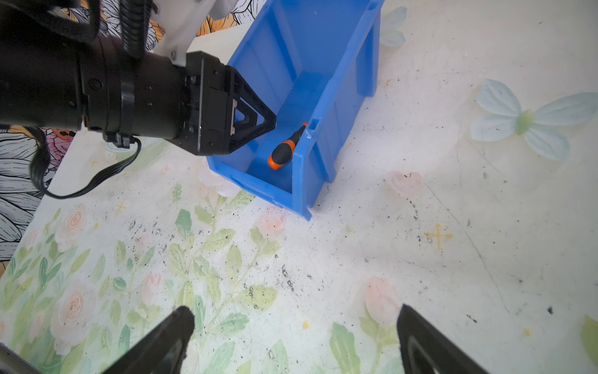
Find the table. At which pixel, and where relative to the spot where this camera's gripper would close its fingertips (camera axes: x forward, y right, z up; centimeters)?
(420,259), offset (12.5, 13.5, -1.3)

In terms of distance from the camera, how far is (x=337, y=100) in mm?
216

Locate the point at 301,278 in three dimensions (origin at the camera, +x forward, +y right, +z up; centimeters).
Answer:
(25.3, 0.9, -9.5)

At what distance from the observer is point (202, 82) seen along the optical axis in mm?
160

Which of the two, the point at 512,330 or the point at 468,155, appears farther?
the point at 468,155

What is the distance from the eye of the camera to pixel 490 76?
257 mm

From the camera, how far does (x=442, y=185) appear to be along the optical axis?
0.770 ft

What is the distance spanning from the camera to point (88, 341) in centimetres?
33.1

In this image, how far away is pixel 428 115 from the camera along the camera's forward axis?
10.46 inches

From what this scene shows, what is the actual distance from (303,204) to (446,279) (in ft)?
0.52

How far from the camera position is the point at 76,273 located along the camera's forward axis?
0.39 m

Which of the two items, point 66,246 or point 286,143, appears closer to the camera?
point 286,143

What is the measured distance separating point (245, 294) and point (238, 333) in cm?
4.2

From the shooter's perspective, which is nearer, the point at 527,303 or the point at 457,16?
the point at 527,303

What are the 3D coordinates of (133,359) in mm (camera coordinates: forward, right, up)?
(63, -49, -46)

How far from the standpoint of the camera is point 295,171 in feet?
0.64

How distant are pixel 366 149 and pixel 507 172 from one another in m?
0.14

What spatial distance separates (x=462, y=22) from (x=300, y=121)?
258mm
